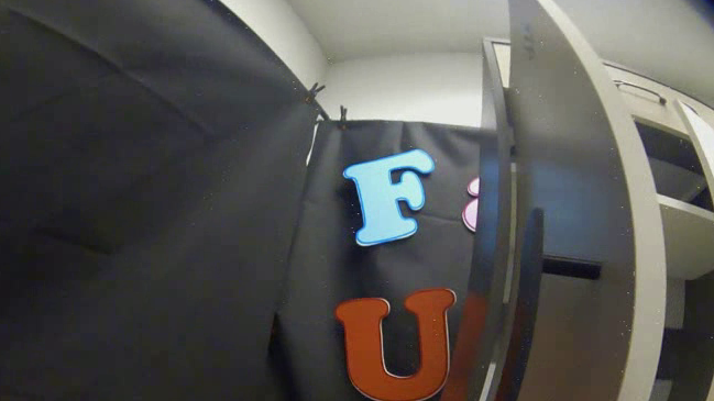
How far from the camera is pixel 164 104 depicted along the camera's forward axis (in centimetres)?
58.2

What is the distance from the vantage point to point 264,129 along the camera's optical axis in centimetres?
98.5

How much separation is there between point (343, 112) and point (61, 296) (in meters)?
1.252

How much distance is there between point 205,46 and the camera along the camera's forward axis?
0.647 meters

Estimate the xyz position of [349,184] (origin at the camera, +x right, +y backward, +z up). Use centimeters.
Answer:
(-2.5, -120.9, 6.4)

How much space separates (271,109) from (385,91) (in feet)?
4.012

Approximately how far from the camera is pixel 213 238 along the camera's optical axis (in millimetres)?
767

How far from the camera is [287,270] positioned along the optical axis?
105.2 centimetres

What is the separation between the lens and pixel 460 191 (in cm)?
112.1

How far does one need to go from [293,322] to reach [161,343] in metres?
0.433

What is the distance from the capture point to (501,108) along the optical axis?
0.465 meters

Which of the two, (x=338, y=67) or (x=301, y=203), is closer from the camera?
(x=301, y=203)

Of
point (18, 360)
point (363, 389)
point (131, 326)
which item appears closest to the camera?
point (18, 360)

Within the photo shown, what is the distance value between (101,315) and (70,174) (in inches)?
11.39

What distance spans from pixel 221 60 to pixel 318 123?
700 millimetres

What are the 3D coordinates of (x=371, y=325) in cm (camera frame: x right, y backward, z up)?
(4.5, -91.3, -38.1)

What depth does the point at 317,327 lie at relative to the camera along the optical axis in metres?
0.938

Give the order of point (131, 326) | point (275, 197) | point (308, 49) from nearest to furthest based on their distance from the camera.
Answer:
point (131, 326), point (275, 197), point (308, 49)

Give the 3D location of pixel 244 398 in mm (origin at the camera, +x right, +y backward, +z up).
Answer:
(-300, -803, -611)

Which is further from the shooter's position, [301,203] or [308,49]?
[308,49]

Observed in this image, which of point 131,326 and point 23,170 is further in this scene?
point 131,326

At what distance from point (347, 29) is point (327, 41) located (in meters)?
0.200

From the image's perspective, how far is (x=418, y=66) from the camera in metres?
2.088
